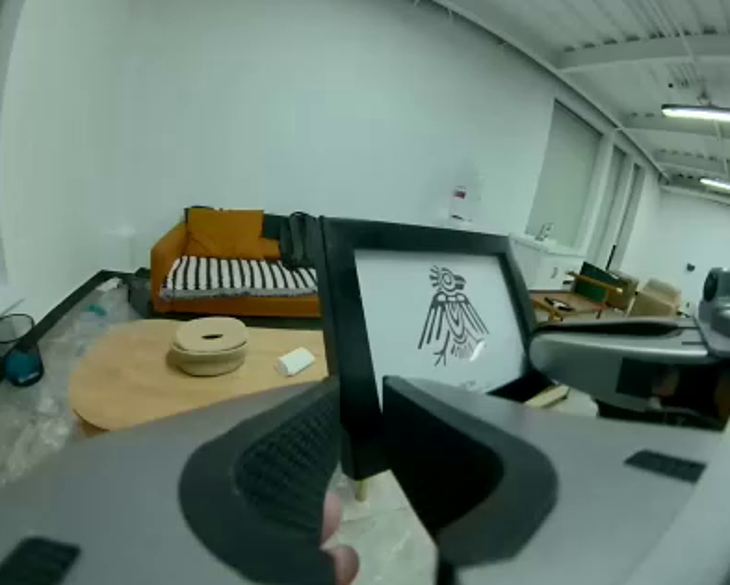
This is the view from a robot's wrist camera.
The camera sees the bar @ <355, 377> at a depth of 0.115 meters.
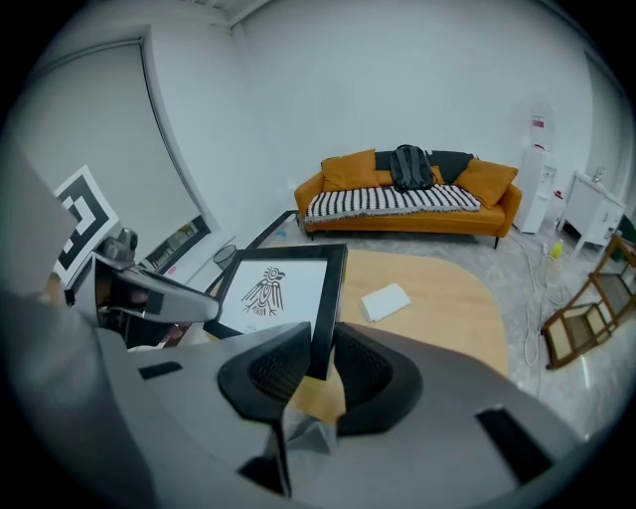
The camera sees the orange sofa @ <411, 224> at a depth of 0.928 meters.
